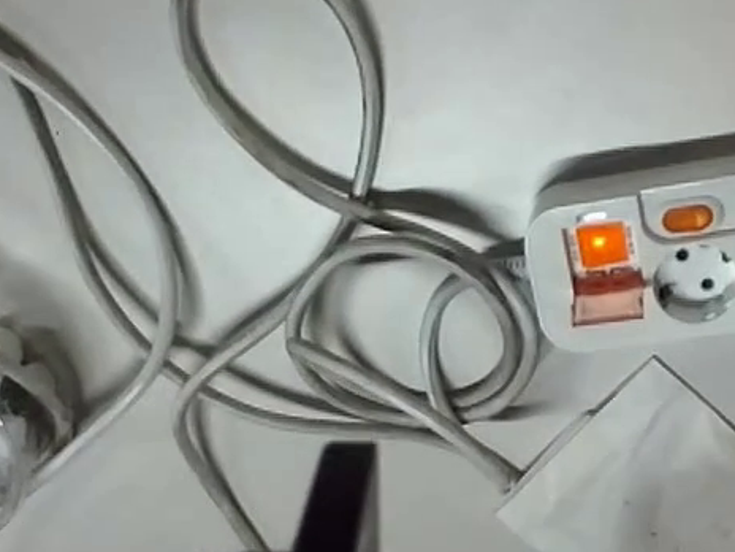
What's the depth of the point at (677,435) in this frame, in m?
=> 0.593
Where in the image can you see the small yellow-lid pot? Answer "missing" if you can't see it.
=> missing
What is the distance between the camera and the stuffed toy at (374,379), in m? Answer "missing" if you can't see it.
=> missing
